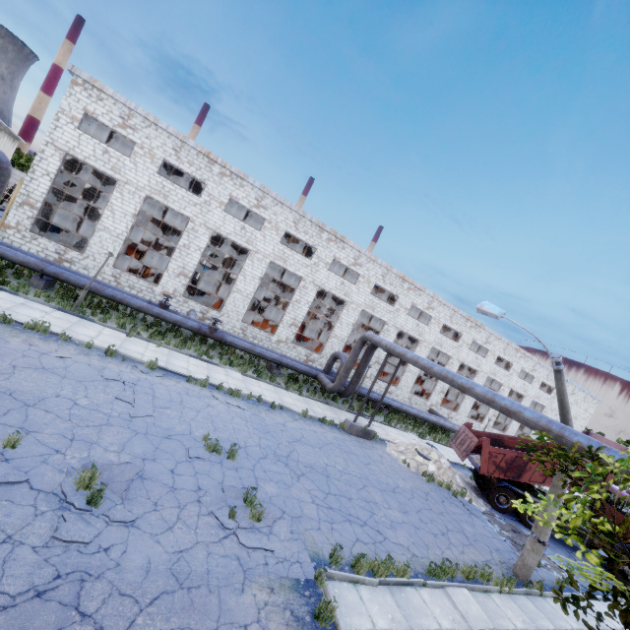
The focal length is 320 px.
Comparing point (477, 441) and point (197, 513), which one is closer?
point (197, 513)

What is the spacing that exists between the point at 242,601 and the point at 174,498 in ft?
8.45

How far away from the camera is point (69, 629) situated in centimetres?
414

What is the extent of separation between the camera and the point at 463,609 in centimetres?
795

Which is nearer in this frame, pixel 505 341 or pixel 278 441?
pixel 278 441

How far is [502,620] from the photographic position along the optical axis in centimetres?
834

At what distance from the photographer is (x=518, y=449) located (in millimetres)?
18516

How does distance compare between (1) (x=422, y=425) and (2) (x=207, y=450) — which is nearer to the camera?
(2) (x=207, y=450)

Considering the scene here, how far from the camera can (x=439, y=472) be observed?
1644cm

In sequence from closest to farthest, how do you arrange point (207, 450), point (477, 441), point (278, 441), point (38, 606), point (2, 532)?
point (38, 606), point (2, 532), point (207, 450), point (278, 441), point (477, 441)

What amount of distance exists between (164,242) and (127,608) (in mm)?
39059

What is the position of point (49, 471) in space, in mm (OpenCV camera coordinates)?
(-5257, 3092, 6242)

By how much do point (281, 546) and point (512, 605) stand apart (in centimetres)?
751

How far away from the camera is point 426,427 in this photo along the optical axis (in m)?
26.5

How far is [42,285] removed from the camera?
15.6 metres

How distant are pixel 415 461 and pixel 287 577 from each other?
11.9 meters

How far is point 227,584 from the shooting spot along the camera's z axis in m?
5.75

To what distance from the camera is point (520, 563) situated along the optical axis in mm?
10883

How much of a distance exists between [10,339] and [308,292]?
58.9ft

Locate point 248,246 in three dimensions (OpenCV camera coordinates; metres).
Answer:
(-4.84, -4.98, 22.94)

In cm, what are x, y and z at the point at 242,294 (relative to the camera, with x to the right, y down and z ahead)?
(-539, -150, 2347)

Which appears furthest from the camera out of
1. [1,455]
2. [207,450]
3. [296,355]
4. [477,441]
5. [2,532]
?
[296,355]

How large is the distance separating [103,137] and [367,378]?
29.3 meters
